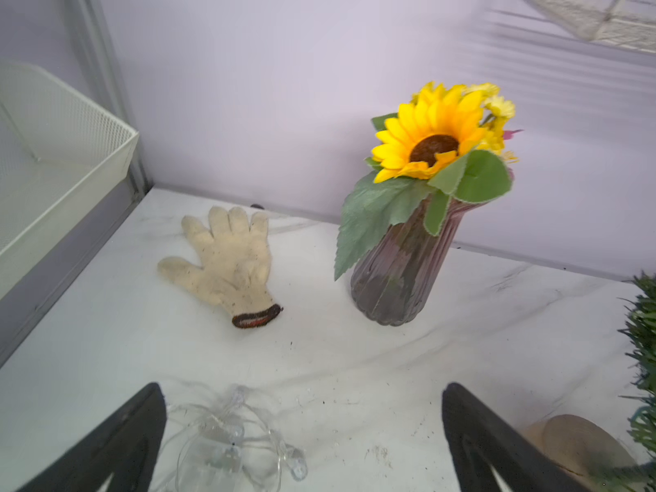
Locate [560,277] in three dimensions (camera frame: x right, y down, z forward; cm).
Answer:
(39.3, 5.0, 50.2)

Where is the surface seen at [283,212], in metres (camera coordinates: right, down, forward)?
(-0.090, -0.061, 0.531)

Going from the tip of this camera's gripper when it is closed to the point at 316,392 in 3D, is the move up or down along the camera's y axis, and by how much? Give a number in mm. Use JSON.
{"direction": "down", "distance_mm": 105}

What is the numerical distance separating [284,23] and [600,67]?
379 millimetres

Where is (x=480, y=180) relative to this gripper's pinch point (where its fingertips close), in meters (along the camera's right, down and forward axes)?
(0.099, -0.086, 0.079)

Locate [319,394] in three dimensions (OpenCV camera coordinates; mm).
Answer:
(-11, 156, 312)

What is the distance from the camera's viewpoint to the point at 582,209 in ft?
1.577

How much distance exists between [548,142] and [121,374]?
612 mm

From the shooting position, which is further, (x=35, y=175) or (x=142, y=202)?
(x=142, y=202)

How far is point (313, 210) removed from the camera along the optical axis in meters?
0.523

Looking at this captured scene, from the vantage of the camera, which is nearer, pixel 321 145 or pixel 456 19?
pixel 456 19

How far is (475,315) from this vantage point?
42.0cm

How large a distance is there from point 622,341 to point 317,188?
0.503 metres

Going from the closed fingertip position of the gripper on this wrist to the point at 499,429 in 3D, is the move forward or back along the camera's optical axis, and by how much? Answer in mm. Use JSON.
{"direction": "back", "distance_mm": 19}

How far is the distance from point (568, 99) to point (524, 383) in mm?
342

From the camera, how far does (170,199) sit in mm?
465

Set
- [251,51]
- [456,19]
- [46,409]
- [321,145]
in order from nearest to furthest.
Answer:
[46,409] < [456,19] < [251,51] < [321,145]

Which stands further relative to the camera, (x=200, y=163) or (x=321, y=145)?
(x=200, y=163)

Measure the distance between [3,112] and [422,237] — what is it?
424mm

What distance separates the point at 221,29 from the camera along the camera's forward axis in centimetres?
33.8

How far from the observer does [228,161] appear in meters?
0.466

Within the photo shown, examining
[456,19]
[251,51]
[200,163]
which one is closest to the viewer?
[456,19]

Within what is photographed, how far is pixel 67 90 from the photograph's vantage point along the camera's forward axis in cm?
22.9

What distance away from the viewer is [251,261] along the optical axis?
0.396 meters

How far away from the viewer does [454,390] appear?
9.4cm

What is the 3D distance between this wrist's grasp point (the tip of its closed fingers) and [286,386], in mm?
240

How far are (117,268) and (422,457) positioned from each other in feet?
1.422
